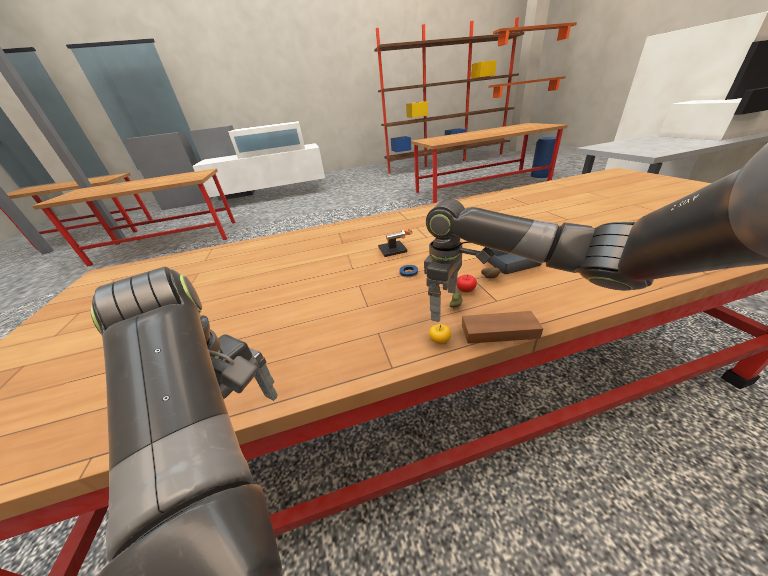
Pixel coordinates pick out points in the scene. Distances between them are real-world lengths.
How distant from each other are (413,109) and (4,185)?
8.026 m

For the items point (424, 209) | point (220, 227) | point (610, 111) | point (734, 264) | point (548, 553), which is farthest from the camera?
point (610, 111)

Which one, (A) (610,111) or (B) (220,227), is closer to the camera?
(B) (220,227)

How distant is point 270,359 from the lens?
0.732 metres

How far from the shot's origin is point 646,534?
40.02 inches

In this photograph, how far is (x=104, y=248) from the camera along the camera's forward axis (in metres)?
4.169

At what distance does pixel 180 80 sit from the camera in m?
5.714

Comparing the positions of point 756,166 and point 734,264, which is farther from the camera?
point 734,264

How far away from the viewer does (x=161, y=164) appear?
535.5cm

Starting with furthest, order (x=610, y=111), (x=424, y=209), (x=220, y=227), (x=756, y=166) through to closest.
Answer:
(x=610, y=111), (x=220, y=227), (x=424, y=209), (x=756, y=166)

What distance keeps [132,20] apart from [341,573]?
8.503 m

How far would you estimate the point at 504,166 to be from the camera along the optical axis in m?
5.881

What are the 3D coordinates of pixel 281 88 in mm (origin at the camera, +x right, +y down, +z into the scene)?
(-2280, -4437, 6220)

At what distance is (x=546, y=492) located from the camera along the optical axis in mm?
1150

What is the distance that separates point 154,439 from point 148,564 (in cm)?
6.0

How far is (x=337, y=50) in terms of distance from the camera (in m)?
6.149

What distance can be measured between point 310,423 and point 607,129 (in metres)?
8.235

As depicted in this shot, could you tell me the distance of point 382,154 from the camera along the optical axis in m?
7.507

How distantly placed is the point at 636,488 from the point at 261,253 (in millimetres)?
1872

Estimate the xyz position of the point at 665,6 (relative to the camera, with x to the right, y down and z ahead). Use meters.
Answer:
(4.739, -4.739, 4.708)

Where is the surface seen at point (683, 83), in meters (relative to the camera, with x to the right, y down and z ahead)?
(3.214, -2.195, 3.001)

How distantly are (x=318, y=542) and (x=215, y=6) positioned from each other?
8.188m

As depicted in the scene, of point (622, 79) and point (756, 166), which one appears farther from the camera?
point (622, 79)
